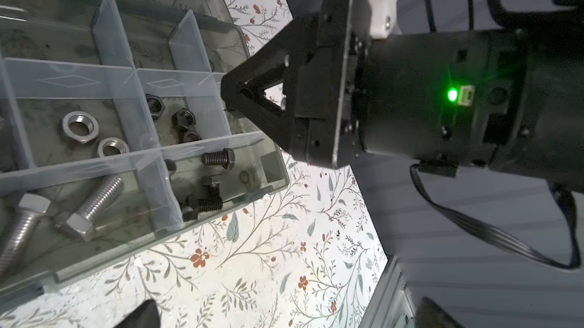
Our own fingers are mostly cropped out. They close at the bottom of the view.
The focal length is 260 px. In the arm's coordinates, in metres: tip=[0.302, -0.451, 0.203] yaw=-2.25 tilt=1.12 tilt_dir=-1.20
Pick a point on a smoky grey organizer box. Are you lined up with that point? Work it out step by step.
Smoky grey organizer box: pixel (9, 84)
Going straight down, the gripper lands at: (123, 305)
Error right in the image ≈ -0.103 m
Error up in the image ≈ 0.111 m
Image right, in the arm's axes = (cos(yaw), sin(yaw)) = (cos(-2.25), sin(-2.25)) = (-0.628, -0.778)
Image up, in the arm's axes = (-sin(yaw), cos(yaw)) = (0.778, -0.628)
Move = error right × image right + error up × image up = -0.103 × (-0.628, -0.778) + 0.111 × (0.778, -0.628) = (0.151, 0.010) m
Target = tip + move = (0.302, -0.451) + (0.151, 0.010) = (0.453, -0.441) m
Distance to move = √(0.151² + 0.010²) = 0.151 m
Lined up (within 0.02 m)? 0.151 ≥ 0.02, so no
